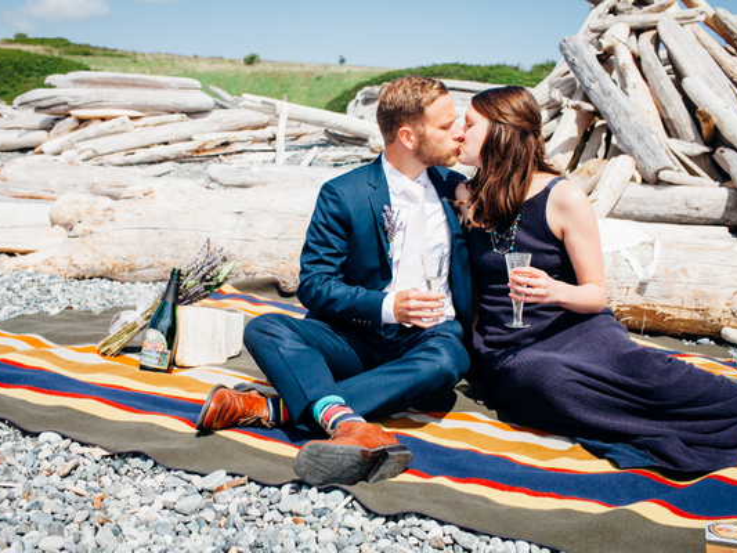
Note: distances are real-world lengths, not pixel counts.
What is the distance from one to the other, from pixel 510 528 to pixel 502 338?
1.27m

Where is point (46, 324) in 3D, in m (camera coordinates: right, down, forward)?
(-2.70, 0.40, 4.87)

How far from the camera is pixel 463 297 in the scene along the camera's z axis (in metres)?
3.70

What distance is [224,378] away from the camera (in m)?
4.01

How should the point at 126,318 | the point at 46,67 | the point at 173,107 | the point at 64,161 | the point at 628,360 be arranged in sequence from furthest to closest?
1. the point at 46,67
2. the point at 173,107
3. the point at 64,161
4. the point at 126,318
5. the point at 628,360

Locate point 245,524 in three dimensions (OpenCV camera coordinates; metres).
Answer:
(-0.53, 1.06, 2.51)

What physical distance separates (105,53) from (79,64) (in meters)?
15.3

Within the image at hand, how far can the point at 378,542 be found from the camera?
2.40 m

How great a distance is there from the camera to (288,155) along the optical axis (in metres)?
14.5

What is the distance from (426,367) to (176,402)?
1.55 metres

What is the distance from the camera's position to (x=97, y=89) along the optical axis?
14.7 m

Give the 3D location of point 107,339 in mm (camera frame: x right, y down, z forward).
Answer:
(-1927, 463, 4296)

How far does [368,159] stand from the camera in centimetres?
1337

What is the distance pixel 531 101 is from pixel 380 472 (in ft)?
7.34

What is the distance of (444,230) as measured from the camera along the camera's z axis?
3765mm

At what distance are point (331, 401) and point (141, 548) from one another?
1.08 m

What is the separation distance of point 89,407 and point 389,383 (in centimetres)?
178

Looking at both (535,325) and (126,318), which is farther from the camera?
(126,318)

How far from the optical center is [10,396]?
3.51m

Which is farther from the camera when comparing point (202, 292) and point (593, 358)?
point (202, 292)

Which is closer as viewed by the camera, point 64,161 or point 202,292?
point 202,292

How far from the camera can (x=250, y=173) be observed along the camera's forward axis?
380 inches

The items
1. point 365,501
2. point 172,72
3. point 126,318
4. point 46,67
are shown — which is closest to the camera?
point 365,501
